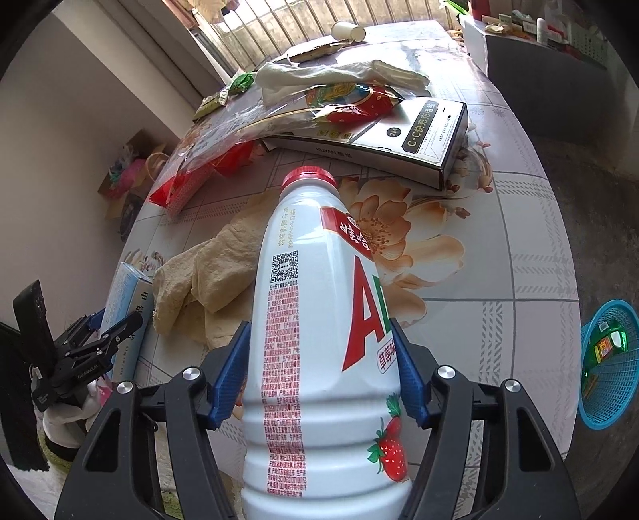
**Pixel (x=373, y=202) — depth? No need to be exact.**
17 cm

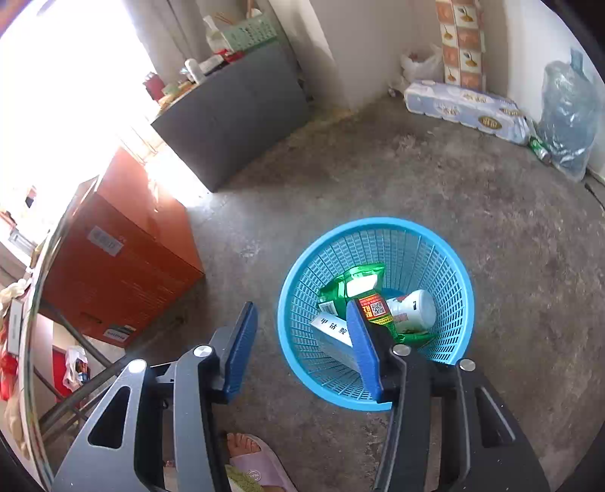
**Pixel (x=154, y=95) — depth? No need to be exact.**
68 cm

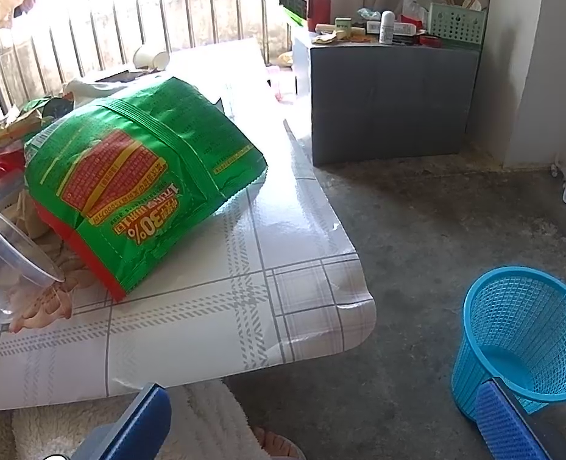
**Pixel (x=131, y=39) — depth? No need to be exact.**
199 cm

